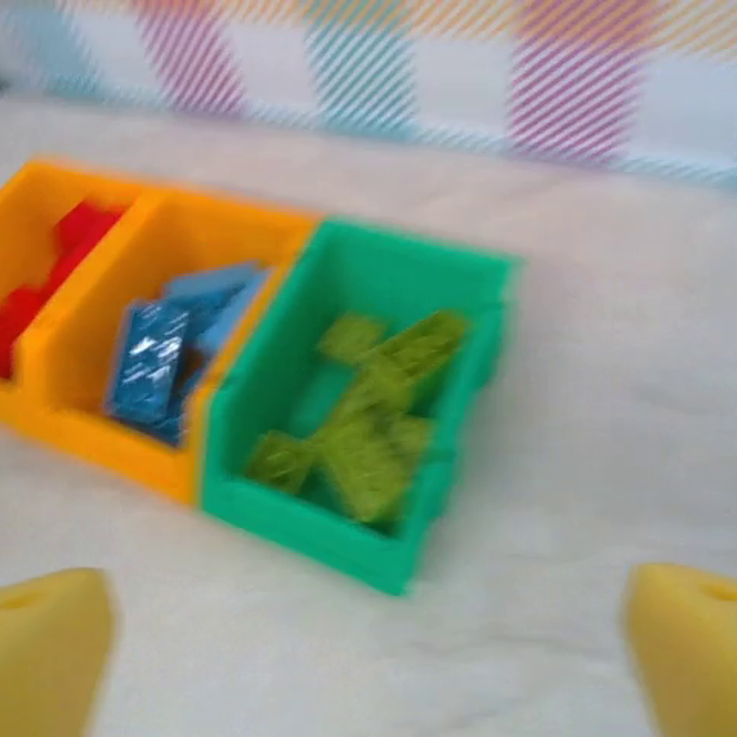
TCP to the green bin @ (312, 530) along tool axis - 6.5 in
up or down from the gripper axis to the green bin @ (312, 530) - down
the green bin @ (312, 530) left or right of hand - left
